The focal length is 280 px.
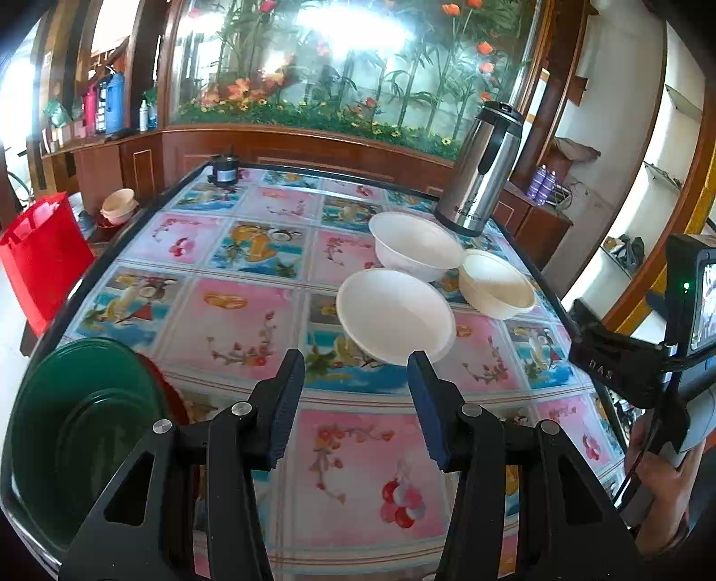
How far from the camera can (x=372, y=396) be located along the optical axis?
0.249 metres

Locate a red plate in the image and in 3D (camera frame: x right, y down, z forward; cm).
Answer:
[172, 393], at (-12.6, 7.0, 15.1)

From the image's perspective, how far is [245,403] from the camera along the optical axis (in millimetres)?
77

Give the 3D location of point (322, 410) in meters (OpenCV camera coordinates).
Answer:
(-0.028, 0.104, 0.228)

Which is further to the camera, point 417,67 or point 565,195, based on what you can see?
point 565,195

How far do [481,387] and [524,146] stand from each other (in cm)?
163.0

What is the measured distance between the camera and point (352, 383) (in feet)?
0.837

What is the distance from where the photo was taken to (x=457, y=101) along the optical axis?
1076 mm

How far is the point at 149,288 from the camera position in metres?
0.272

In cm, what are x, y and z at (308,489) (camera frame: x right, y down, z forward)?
(-3.6, 15.3, 17.2)

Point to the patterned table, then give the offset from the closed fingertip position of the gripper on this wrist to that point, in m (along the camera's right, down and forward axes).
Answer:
[233,309], offset (-0.134, -0.016, 0.155)

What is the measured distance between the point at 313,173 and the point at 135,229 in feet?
1.369

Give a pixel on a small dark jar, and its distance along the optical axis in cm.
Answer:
(224, 170), 47.4 cm

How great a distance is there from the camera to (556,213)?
1258mm

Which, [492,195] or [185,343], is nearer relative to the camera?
[185,343]

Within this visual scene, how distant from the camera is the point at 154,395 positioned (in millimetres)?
127

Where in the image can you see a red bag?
(40, 250)

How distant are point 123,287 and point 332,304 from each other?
0.908 feet

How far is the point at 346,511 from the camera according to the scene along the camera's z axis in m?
0.163

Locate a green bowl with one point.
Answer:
[81,429]

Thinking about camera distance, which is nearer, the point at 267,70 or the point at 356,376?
the point at 356,376

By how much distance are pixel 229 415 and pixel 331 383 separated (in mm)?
187

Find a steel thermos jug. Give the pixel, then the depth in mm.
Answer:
[481,179], 480 mm
